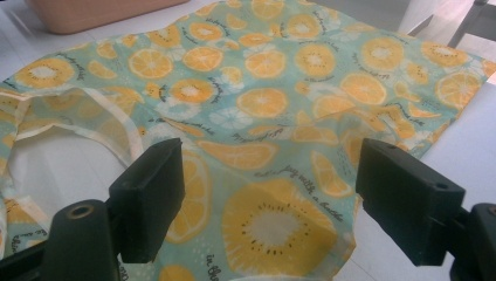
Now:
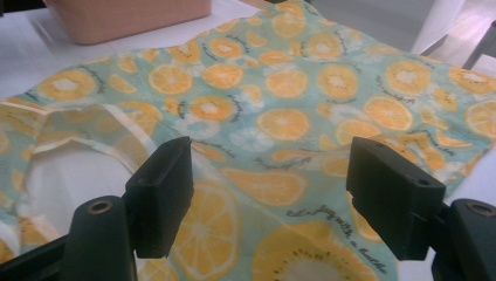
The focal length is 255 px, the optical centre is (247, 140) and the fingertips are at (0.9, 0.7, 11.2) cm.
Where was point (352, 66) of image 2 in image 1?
[330, 44]
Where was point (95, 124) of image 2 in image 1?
[77, 110]
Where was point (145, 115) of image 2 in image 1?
[125, 96]
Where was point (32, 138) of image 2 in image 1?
[13, 126]
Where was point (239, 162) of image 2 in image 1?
[217, 137]
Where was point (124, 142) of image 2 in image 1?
[107, 125]
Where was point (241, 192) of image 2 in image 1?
[213, 159]
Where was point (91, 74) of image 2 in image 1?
[70, 61]
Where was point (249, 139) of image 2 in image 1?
[229, 118]
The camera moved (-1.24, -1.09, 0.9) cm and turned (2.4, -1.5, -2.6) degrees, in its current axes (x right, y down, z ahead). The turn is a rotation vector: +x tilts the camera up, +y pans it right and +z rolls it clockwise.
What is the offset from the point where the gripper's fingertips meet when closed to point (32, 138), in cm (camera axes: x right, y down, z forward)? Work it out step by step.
Same point in image 1: (13, 126)
Lens distortion: small, but the point shifts too little to triangulate reliably
Depth ~ 20.3 cm
Right of the camera ~ -17.3 cm
Down from the camera ~ -0.1 cm
Offset = (right, down, depth) - fingertips = (-17.3, -0.1, 20.3) - (0.9, 0.7, 11.2) = (-18.2, -0.8, 9.1) cm
Between the fingers? no
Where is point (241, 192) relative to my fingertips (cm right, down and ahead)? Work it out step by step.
Same point in image 1: (213, 159)
Lens distortion: small
Corrected for the turn = (213, 159) rotated by (-2.4, 1.5, 2.6) degrees = (219, 168)
Shift in y = 168 - 192 = -24 px
Pixels from centre = 168 - 140 = 28 px
Depth = (focal length * move down - pixels from centre * move ahead) / shift = (255 * (-1.09) - 28 * 0.9) / (-24) = (-277.95 - 25.2) / (-24) = -303.15 / (-24) = 12.6 cm
Right of the camera = (x - centre x) * depth / focal length = (241 - 247) * 12.6 / 255 = -0.3 cm
Down from the camera = (y - centre y) * depth / focal length = (192 - 140) * 12.6 / 255 = 2.6 cm
Offset = (right, down, depth) - fingertips = (-0.3, 2.6, 12.6) - (0.9, 0.7, 11.2) = (-1.2, 1.9, 1.4) cm
Between the fingers? no
